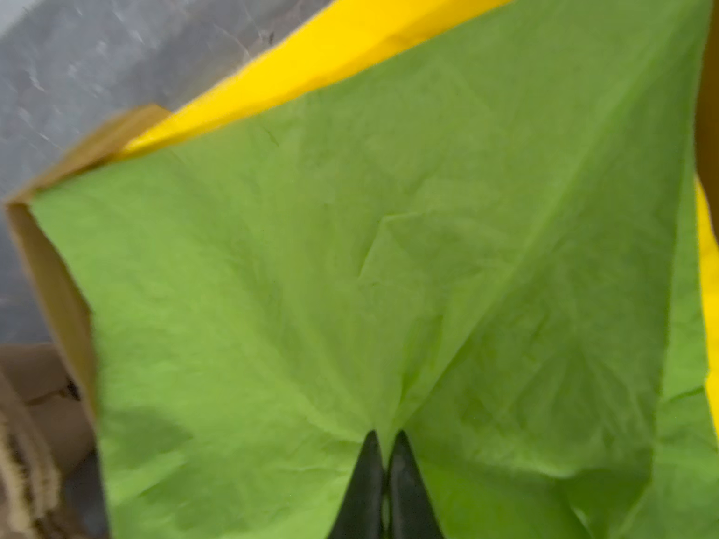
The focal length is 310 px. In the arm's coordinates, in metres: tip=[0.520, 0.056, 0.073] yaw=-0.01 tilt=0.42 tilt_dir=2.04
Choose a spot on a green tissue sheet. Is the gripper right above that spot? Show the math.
Green tissue sheet: pixel (415, 253)
Spot straight below the gripper: (384, 437)
Error right in the image ≈ 0.009 m
Error up in the image ≈ 0.054 m
Image right, in the arm's axes = (cos(yaw), sin(yaw)) = (cos(-0.01), sin(-0.01)) = (1.000, -0.010)
Image up, in the arm's axes = (-sin(yaw), cos(yaw)) = (0.010, 1.000)
Move = error right × image right + error up × image up = 0.009 × (1.000, -0.010) + 0.054 × (0.010, 1.000) = (0.010, 0.054) m
New position = tip + move = (0.520, 0.056) + (0.010, 0.054) = (0.530, 0.110) m
Length of the move = √(0.010² + 0.054²) = 0.055 m
Lined up (within 0.02 m)? 0.055 ≥ 0.02, so no
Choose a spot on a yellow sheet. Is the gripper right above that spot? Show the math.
Yellow sheet: pixel (356, 33)
Spot straight below the gripper: (384, 437)
Error right in the image ≈ -0.008 m
Error up in the image ≈ 0.113 m
Image right, in the arm's axes = (cos(yaw), sin(yaw)) = (cos(-0.01), sin(-0.01)) = (1.000, -0.010)
Image up, in the arm's axes = (-sin(yaw), cos(yaw)) = (0.010, 1.000)
Move = error right × image right + error up × image up = -0.008 × (1.000, -0.010) + 0.113 × (0.010, 1.000) = (-0.007, 0.113) m
New position = tip + move = (0.520, 0.056) + (-0.007, 0.113) = (0.513, 0.169) m
Length of the move = √((-0.007)² + 0.113²) = 0.113 m
Lined up (within 0.02 m)? 0.113 ≥ 0.02, so no
